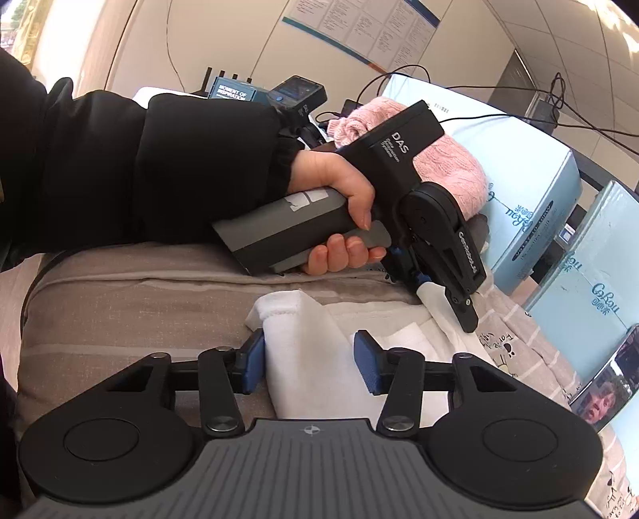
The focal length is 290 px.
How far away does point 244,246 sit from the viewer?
0.662 feet

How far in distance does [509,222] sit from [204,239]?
16.03 inches

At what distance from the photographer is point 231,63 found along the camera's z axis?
1.48 meters

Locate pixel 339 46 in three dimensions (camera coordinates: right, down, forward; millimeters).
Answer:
(210, -1522, 1657)

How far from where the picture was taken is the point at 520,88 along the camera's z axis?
7.890 ft

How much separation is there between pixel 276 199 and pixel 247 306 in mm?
85

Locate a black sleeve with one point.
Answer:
(160, 168)

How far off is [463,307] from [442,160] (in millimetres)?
228

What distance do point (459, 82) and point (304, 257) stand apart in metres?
2.99

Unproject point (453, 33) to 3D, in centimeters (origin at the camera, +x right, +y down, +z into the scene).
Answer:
(126.7, -204.5, 178.9)

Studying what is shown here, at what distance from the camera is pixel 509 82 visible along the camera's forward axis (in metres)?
2.37

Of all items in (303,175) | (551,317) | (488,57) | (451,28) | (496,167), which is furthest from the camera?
(488,57)

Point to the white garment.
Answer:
(303, 359)

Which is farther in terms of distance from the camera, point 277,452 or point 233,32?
point 233,32

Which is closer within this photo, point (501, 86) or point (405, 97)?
point (405, 97)

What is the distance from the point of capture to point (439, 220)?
7.61 inches

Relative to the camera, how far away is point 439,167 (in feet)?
1.17

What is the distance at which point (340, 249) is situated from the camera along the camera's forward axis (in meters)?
0.23

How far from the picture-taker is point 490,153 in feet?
1.29
